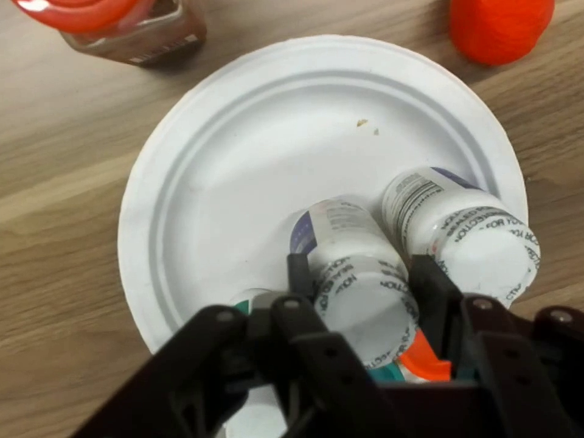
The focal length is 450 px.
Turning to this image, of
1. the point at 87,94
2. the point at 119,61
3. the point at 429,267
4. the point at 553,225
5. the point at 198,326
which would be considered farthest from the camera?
the point at 553,225

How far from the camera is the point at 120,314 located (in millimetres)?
259

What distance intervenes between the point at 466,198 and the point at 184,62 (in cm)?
14.9

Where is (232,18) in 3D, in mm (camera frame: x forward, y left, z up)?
(220, 29, 99)

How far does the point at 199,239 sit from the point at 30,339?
12.0 cm

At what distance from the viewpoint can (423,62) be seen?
215 millimetres

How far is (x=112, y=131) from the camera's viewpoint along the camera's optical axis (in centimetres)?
23.0

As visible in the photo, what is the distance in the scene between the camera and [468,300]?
0.130 meters

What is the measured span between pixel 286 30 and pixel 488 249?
0.464ft

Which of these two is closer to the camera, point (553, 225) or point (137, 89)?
point (137, 89)

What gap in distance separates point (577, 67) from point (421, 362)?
0.174 m

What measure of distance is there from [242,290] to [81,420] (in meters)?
0.136

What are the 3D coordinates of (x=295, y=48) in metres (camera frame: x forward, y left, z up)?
(0.206, -0.001, 0.078)

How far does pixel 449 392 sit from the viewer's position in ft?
0.311

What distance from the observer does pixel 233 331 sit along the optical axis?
0.367 feet

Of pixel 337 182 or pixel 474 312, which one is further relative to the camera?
pixel 337 182

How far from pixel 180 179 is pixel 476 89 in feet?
0.530

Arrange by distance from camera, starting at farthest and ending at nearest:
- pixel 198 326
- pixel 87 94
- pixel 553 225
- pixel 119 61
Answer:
pixel 553 225, pixel 87 94, pixel 119 61, pixel 198 326

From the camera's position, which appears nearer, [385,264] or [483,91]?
[385,264]

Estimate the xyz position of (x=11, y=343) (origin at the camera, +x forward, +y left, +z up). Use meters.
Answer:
(0.259, 0.166, -0.073)

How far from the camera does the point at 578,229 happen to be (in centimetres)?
26.6

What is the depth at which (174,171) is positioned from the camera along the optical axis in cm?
22.1

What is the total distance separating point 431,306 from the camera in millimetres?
147
